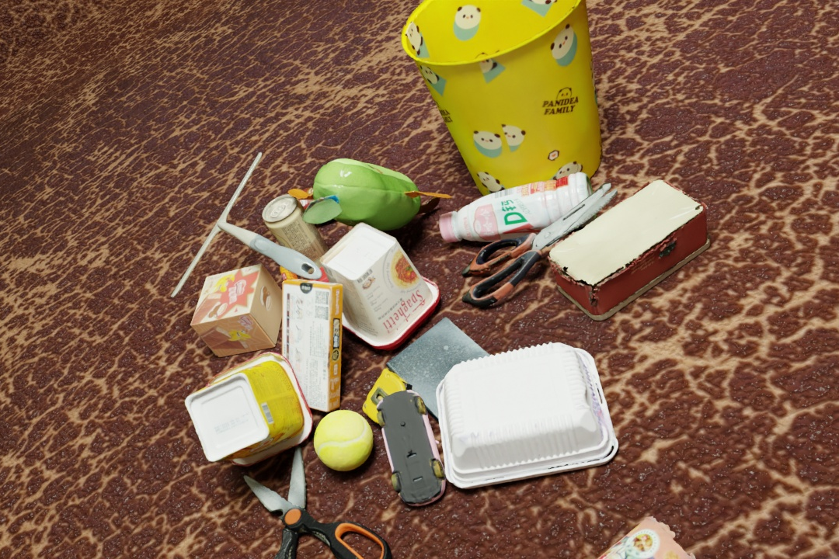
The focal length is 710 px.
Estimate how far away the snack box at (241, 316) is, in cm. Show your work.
Opposite edges: (237, 268), (237, 354)
Actual span parallel to the image plane ≈ 12.0 cm
Span in the image = 354 - 268 = 86 px
Depth = focal length × actual span / span in the image = 710 × 12.0 / 86 = 99.1 cm
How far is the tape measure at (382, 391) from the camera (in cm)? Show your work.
Opposite edges: (398, 375), (368, 417)
Actual span parallel to the image plane ≈ 5.9 cm
Span in the image = √((398 - 368)² + (417 - 375)²) = 52 px
Depth = focal length × actual span / span in the image = 710 × 5.9 / 52 = 80.6 cm
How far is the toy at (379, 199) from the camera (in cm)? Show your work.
Opposite edges: (288, 191), (437, 203)
Actual span parallel to the image plane ≈ 20.0 cm
Span in the image = √((437 - 288)² + (203 - 191)²) = 149 px
Depth = focal length × actual span / span in the image = 710 × 20.0 / 149 = 95.3 cm
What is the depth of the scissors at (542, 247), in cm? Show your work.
Opposite edges: (472, 305), (613, 188)
Actual span parallel to the image plane ≈ 22.4 cm
Span in the image = √((613 - 472)² + (305 - 188)²) = 183 px
Depth = focal length × actual span / span in the image = 710 × 22.4 / 183 = 86.9 cm
